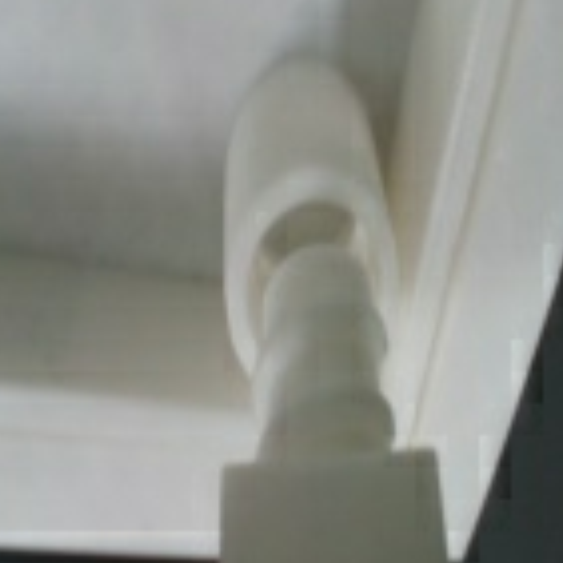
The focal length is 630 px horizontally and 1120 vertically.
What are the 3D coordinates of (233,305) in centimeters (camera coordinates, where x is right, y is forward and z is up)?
(-0.9, 12.0, -0.3)

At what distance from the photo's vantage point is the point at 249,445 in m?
0.134

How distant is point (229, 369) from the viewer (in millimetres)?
136

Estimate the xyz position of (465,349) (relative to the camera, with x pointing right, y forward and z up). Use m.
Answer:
(0.038, 0.128, -0.008)

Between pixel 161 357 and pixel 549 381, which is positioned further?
pixel 549 381

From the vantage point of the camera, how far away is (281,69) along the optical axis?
0.130 meters

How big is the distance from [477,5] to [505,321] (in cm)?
4.0

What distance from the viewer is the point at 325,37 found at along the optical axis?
5.14 inches

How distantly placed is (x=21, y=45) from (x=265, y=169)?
0.051 meters

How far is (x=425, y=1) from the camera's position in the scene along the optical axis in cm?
12.6

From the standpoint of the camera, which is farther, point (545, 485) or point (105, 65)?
point (545, 485)

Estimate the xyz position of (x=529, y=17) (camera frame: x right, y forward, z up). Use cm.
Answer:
(4.0, 10.4, 2.4)

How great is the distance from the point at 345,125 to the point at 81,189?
0.058m

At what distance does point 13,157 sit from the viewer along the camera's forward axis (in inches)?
5.28

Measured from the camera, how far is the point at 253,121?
128 mm

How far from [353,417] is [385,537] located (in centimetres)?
1.0

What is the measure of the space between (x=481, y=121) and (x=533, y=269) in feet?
0.076

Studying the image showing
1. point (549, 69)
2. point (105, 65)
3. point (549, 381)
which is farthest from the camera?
point (549, 381)

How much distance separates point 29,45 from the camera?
0.414ft

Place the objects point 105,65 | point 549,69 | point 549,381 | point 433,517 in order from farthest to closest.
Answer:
point 549,381
point 105,65
point 549,69
point 433,517

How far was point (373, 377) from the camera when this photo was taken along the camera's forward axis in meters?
0.085
